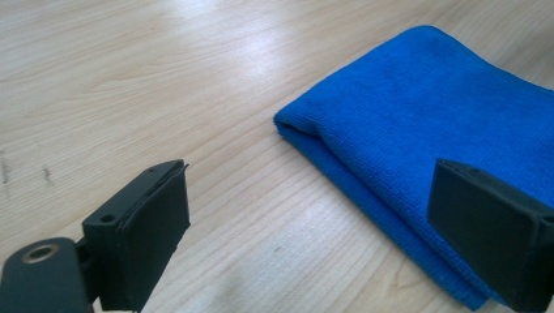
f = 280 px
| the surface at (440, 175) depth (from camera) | 8.8 cm |
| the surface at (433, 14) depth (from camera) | 27.3 cm |
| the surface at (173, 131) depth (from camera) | 19.0 cm |
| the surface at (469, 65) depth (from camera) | 19.7 cm |
